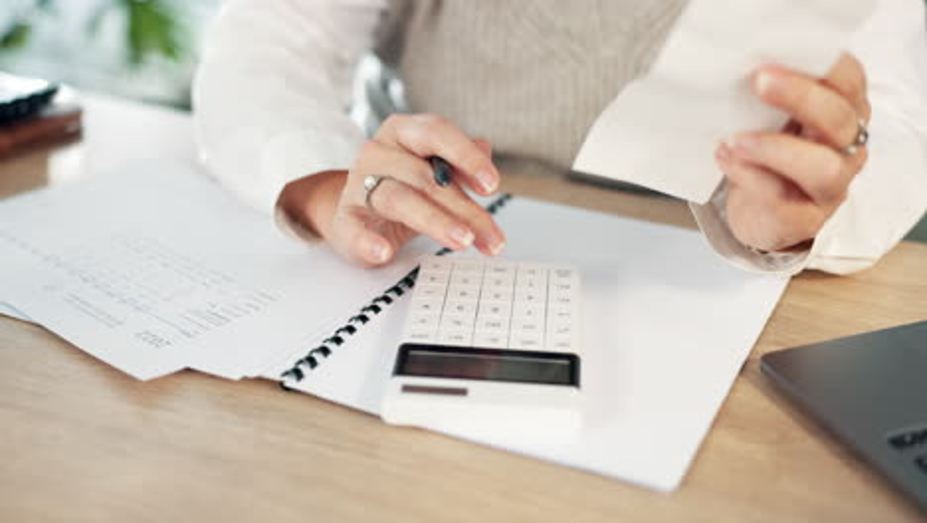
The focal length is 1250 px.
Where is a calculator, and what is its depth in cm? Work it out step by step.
Position in the image: (490, 347)
Opposite edges: (387, 387), (579, 317)
Size in pixels = √((579 − 387)² + (387 − 317)²) = 204 px
Actual size ≈ 10.3 cm
Depth = focal length × actual size ÷ size in pixels = 1250 × 10.3 ÷ 204 = 63.1 cm
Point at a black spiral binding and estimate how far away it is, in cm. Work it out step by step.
Position in the image: (363, 315)
Opposite edges: (280, 385), (510, 195)
Size in pixels = √((510 − 280)² + (385 − 195)²) = 298 px
Actual size ≈ 15.2 cm
Depth = focal length × actual size ÷ size in pixels = 1250 × 15.2 ÷ 298 = 63.8 cm
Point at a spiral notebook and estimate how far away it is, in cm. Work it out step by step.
Position in the image: (626, 339)
Opposite edges: (266, 375), (761, 327)
Size in pixels = √((761 − 266)² + (375 − 327)²) = 497 px
Actual size ≈ 26.4 cm
Depth = focal length × actual size ÷ size in pixels = 1250 × 26.4 ÷ 497 = 66.4 cm
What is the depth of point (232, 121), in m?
0.850
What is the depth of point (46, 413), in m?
0.606
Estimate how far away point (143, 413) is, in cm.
60.8
